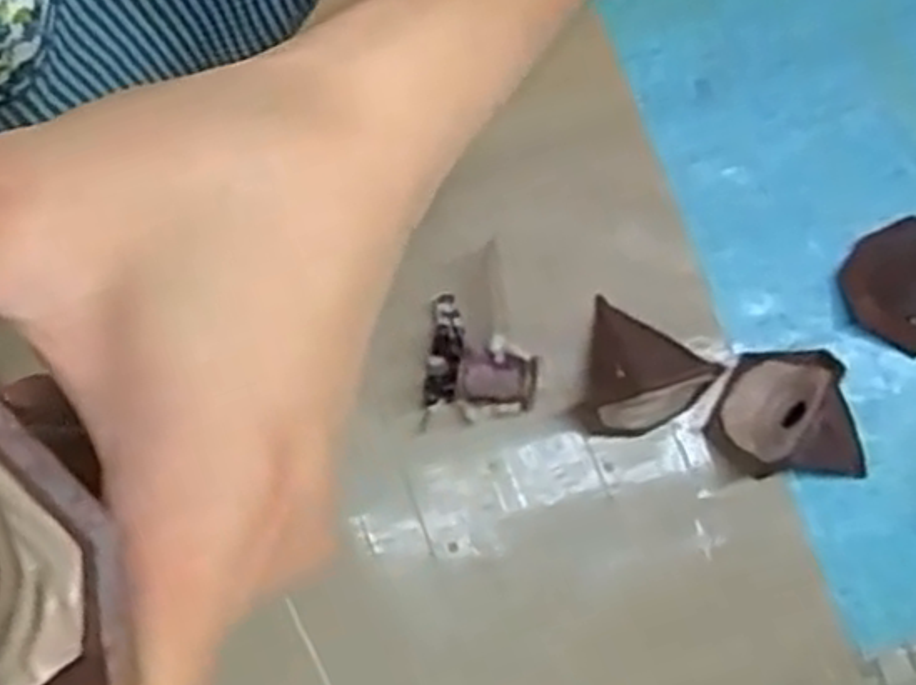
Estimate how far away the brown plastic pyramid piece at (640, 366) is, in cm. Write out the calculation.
Edge pixels: (594, 300), (722, 373)
Real size ~ 7.0 cm
Size in pixels = sqrt((722 - 594)**2 + (373 - 300)**2) = 147 px
Focal length ~ 1150 px
Depth = focal length * real size / size in pixels = 1150 * 7.0 / 147 = 54.8 cm
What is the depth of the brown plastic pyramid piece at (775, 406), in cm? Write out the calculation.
Edge pixels: (703, 430), (857, 430)
Real size ~ 7.2 cm
Size in pixels = 857 - 703 = 154 px
Depth = focal length * real size / size in pixels = 1150 * 7.2 / 154 = 53.8 cm
